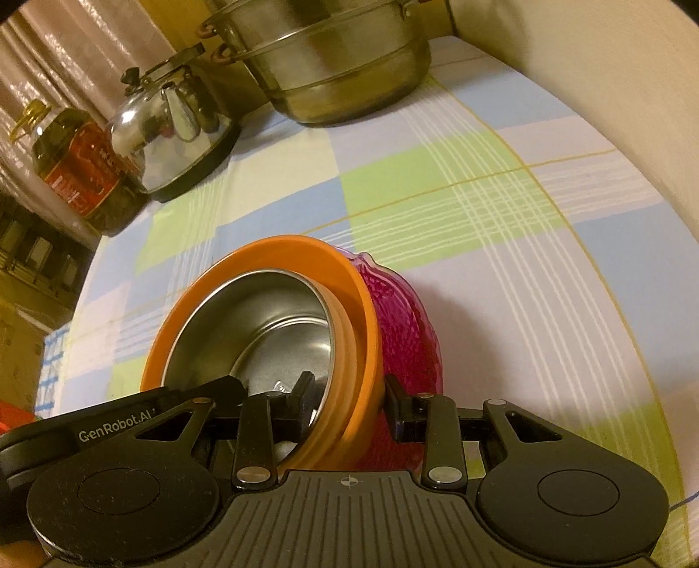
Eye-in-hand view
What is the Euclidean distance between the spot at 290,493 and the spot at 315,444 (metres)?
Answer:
Around 0.044 m.
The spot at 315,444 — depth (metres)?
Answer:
It's roughly 0.095 m from the lens.
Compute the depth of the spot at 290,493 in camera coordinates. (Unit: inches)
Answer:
2.1 in from the camera.
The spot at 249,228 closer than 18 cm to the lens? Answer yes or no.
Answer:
No
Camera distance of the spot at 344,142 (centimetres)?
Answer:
It's roughly 36.7 cm from the lens.
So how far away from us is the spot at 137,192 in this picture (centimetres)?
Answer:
52.7 cm, roughly.
